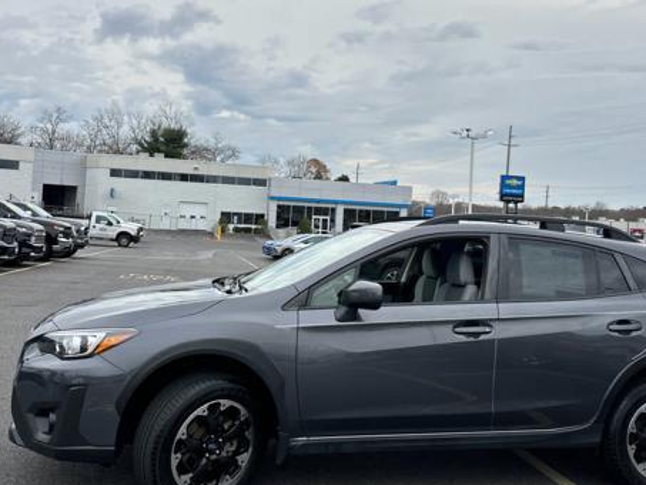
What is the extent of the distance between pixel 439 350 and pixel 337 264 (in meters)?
0.78

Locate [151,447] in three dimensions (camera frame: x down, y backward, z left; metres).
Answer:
(1.06, -3.42, 0.89)

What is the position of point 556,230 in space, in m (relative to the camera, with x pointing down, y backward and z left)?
(-0.08, -4.31, -1.61)

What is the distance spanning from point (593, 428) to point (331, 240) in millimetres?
2133

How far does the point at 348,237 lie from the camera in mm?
4506

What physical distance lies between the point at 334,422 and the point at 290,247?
28409 mm

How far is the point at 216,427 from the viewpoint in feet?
11.7

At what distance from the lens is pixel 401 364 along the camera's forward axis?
365cm

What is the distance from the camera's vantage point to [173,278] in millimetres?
18048

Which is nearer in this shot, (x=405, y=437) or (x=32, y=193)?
(x=405, y=437)

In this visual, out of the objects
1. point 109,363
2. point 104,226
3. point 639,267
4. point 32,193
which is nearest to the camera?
point 109,363

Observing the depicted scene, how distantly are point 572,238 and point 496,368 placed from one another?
1058 millimetres

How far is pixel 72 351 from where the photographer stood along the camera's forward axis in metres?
3.51

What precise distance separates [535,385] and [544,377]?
0.24 ft

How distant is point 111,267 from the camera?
2078cm

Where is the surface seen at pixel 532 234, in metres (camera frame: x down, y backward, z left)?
(-0.05, -4.10, -1.37)

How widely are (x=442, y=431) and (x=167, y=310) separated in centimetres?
173

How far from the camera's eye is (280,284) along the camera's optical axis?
153 inches

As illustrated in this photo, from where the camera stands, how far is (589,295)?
159 inches

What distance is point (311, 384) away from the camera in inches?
140

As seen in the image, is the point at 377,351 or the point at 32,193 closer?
the point at 377,351

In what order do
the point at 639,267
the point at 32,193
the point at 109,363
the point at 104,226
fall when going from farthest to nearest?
the point at 32,193, the point at 104,226, the point at 639,267, the point at 109,363

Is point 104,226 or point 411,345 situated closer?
point 411,345
